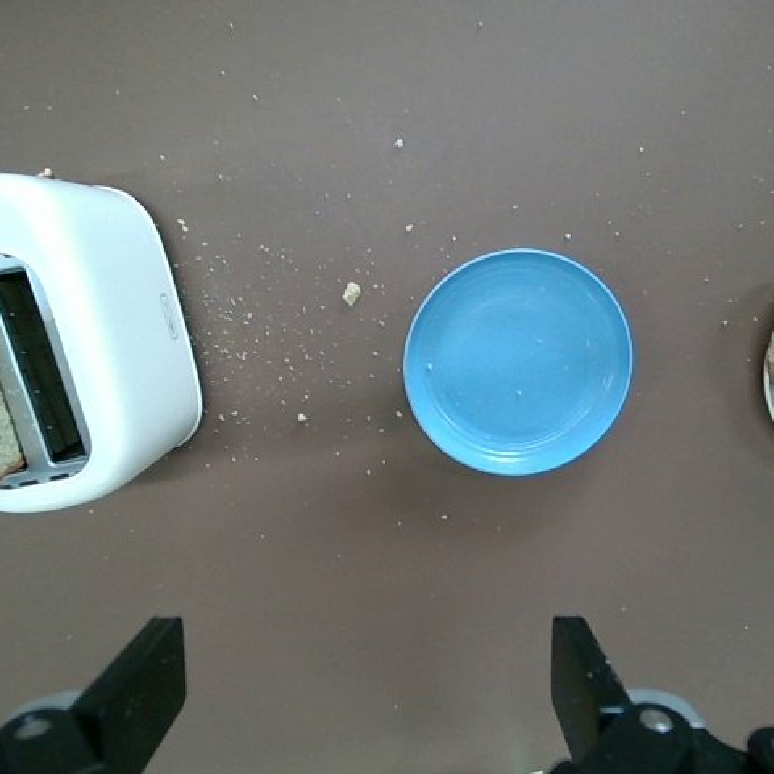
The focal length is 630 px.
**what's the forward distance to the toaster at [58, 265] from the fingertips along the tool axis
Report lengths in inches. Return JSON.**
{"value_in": 9.3}

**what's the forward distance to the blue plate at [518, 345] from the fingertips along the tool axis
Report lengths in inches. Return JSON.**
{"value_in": 15.6}

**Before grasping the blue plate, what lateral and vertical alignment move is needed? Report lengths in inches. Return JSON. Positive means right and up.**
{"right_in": 4.1, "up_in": 2.8}

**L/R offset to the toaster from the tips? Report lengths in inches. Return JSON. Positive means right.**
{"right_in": -8.3}

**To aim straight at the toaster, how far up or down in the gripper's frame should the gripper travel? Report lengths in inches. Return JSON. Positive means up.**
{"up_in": 4.8}

